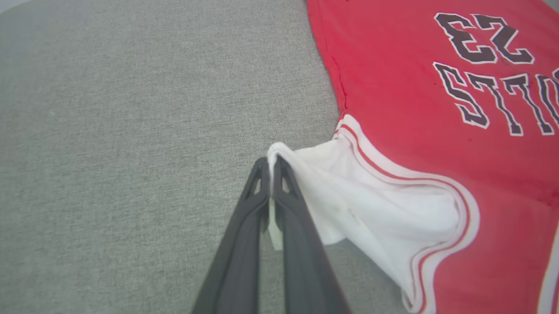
Operator: I'd like the distance from the camera to pixel x=102, y=195. Measure in millimeters. A rough figure will do.
Robot: 148
Operator: the depth at pixel x=478, y=209, in millimeters? A rough figure will do.
Robot: 146
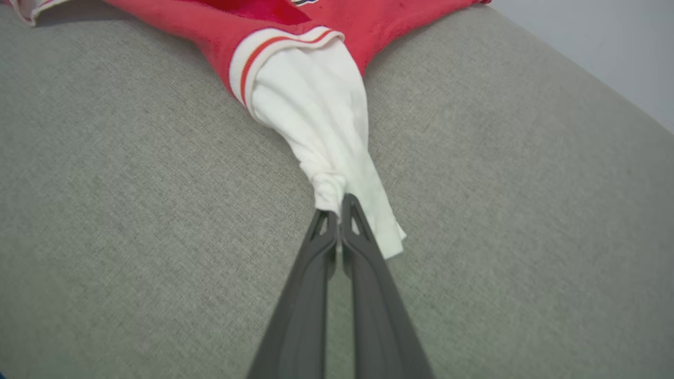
Operator: I'd like the distance from the camera to pixel x=247, y=279. Measure in millimeters. A rough figure will do.
Robot: 131
Operator: the depth at pixel x=164, y=123, in millimeters? A rough figure will do.
Robot: 150
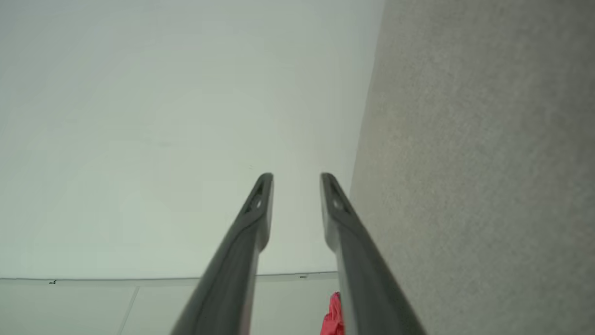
Operator: I'd like the distance from the camera to pixel x=538, y=110. Measure in millimeters. A rough figure will do.
Robot: 112
Operator: the depth at pixel x=289, y=111, in millimeters? A rough figure will do.
Robot: 617
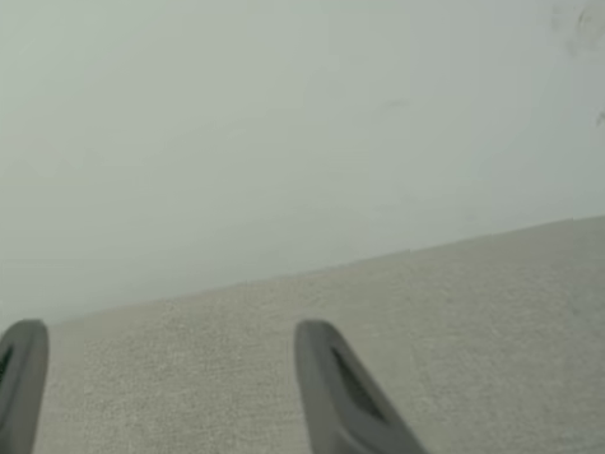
Operator: I'd like the distance from the camera to pixel x=256, y=232. Measure in millimeters. A rough figure will do.
Robot: 677
Operator: the depth at pixel x=517, y=161, in millimeters? A rough figure will do.
Robot: 685
